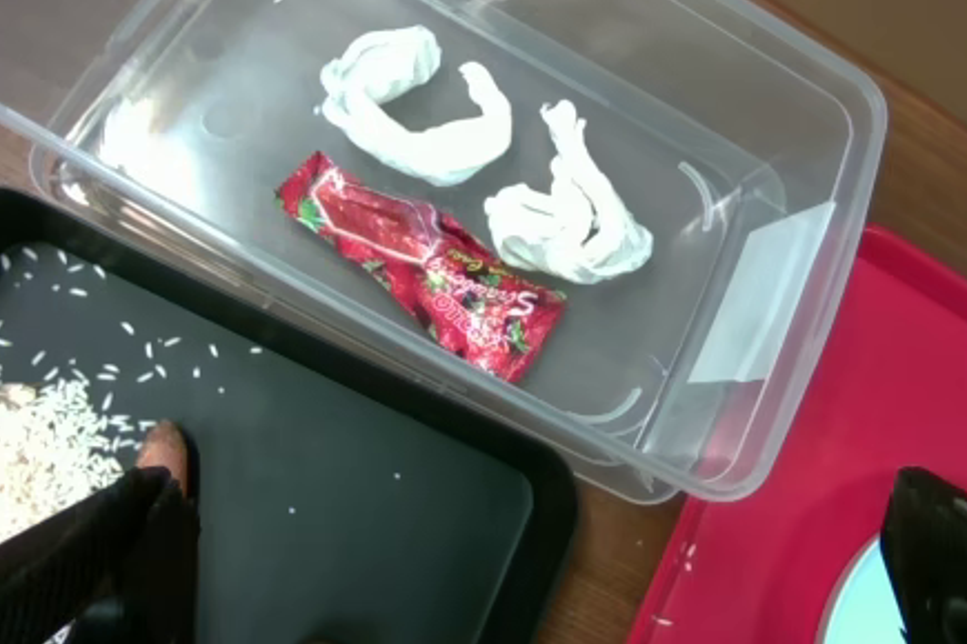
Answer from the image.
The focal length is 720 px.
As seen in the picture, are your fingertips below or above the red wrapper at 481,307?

below

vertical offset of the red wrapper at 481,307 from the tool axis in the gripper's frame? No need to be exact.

down: 4 inches

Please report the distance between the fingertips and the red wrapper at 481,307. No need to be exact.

9 inches

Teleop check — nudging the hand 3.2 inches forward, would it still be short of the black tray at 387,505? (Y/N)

Y

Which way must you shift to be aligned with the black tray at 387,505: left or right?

left

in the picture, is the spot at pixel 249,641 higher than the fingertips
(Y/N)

N

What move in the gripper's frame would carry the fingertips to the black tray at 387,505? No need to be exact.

left: 3 inches; down: 6 inches; forward: 6 inches

